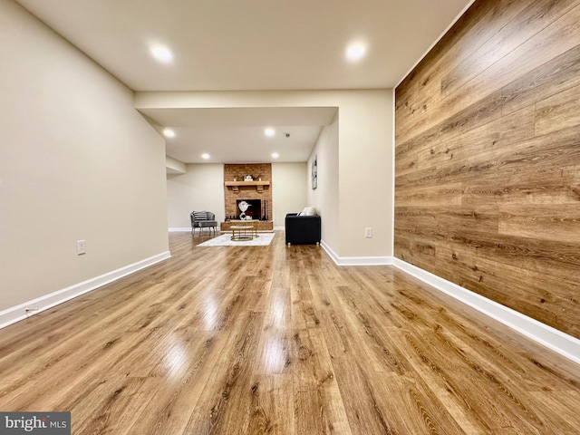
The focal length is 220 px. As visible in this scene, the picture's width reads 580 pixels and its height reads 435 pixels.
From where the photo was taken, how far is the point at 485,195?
157 centimetres

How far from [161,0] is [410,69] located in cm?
243

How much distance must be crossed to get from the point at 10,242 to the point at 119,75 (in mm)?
2040

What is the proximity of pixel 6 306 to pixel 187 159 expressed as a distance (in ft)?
20.5

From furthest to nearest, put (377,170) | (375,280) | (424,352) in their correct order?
1. (377,170)
2. (375,280)
3. (424,352)

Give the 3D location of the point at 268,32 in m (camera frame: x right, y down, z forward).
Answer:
(-0.18, -1.60, 1.90)

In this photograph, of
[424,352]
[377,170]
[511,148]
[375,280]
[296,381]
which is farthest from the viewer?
[377,170]

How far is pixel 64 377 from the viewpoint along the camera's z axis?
3.32 feet

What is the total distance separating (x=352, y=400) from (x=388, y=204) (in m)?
2.49

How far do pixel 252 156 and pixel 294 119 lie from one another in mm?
3743

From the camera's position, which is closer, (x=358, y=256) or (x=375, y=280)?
(x=375, y=280)

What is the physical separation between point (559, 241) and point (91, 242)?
358 centimetres

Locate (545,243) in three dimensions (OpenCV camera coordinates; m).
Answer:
(1.42, 0.14, 1.22)

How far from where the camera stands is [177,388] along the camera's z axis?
94 cm

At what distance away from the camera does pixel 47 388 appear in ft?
3.10

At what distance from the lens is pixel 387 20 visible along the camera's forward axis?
5.87ft

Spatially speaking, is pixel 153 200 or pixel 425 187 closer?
pixel 425 187

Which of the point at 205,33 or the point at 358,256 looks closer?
the point at 205,33

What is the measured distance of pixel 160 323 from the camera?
4.88ft

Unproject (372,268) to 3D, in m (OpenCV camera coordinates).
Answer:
(1.04, 0.65, 2.78)

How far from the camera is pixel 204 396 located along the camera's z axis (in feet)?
2.94

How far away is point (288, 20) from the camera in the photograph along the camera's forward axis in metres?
1.78

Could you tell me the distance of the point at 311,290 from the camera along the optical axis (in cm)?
205
